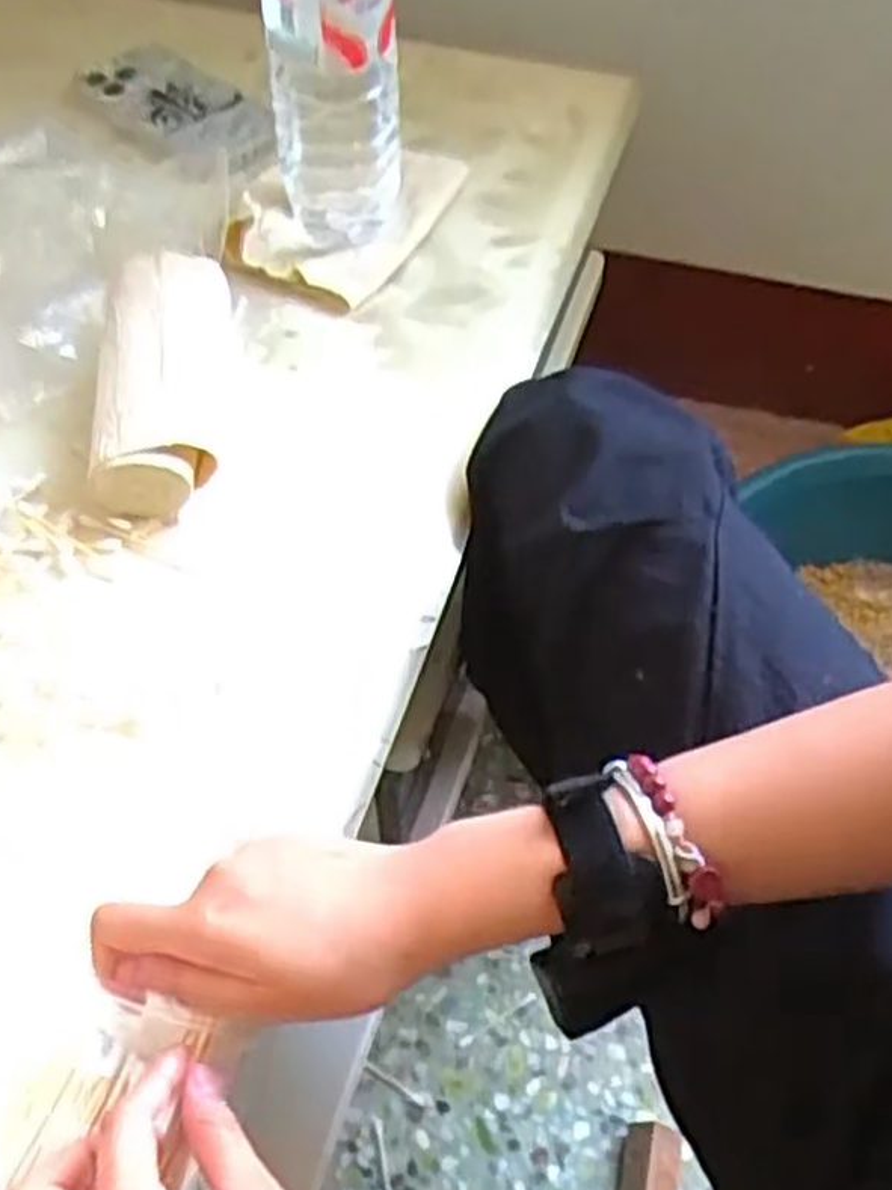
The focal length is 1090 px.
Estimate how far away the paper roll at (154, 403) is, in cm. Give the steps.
Edge pixels: (178, 251), (148, 523)
True span ≈ 14.0 cm
Span in the image = √((178 - 148)² + (523 - 251)²) = 274 px
Distance = focal length · true span / span in the image = 1090 · 14.0 / 274 = 55.7 cm
